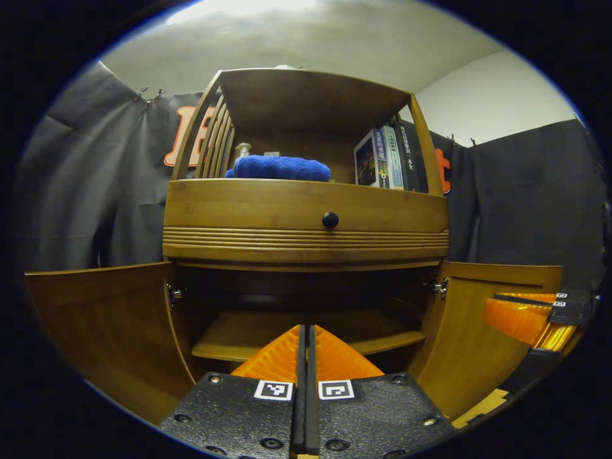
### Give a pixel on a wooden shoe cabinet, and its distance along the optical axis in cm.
column 259, row 207, 29.2cm

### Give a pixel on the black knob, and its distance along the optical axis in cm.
column 330, row 220, 29.4cm

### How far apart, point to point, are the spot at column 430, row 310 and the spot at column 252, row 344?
38.3cm

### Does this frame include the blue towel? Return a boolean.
True

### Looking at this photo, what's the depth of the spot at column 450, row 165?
79.1cm

